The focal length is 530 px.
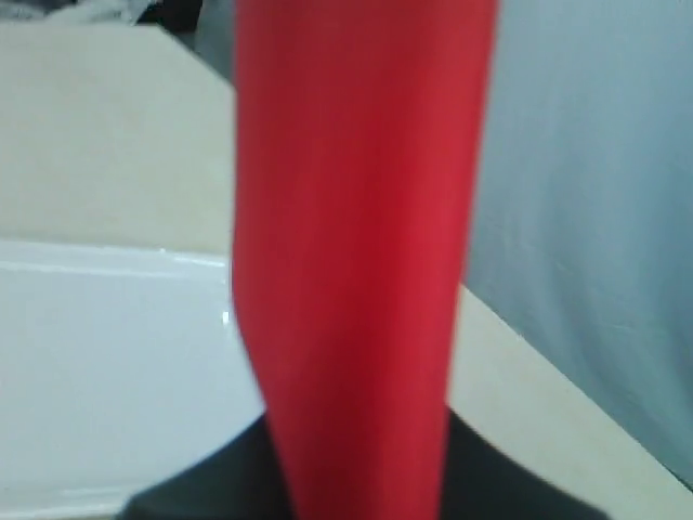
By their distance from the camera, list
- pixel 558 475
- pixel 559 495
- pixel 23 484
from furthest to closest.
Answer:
pixel 558 475 > pixel 23 484 > pixel 559 495

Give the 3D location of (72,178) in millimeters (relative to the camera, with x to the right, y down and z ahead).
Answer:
(-249, -55, 492)

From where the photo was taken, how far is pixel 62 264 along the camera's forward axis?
1.337ft

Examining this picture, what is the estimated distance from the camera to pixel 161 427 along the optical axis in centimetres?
33.9

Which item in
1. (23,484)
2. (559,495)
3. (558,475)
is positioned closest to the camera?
(559,495)

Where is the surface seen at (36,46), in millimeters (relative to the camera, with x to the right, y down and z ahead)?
(-374, -233, 652)

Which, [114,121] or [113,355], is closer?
[113,355]

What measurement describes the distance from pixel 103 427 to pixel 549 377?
397 millimetres

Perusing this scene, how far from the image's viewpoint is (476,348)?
51.4cm

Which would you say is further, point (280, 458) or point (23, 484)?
point (23, 484)

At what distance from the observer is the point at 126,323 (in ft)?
1.278

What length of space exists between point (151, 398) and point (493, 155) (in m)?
1.064

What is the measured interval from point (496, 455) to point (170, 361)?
0.344 meters

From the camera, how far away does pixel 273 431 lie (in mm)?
77

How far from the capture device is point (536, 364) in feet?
1.737

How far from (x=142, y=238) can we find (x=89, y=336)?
0.115 meters

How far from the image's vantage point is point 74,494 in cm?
29.2

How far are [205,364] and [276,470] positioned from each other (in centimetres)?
34.0

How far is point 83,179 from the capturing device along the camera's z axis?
19.55 inches

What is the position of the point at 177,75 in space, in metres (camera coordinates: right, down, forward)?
(-0.228, -0.222, 0.729)

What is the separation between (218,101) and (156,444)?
49.5 cm

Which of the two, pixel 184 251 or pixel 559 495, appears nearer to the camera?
pixel 559 495

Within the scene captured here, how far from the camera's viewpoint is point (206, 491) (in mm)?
57
